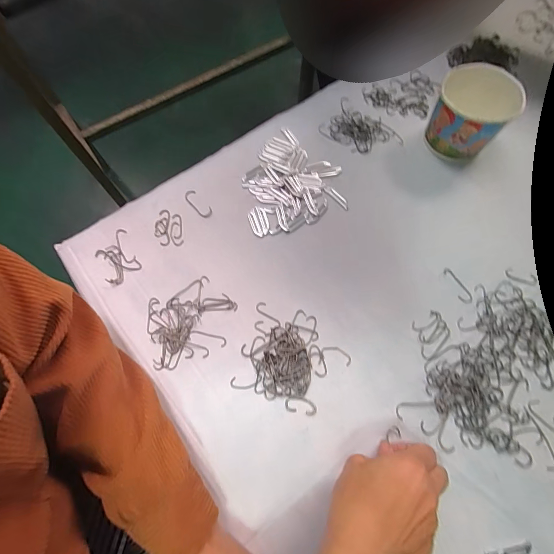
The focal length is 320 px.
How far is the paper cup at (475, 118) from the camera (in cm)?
41.1
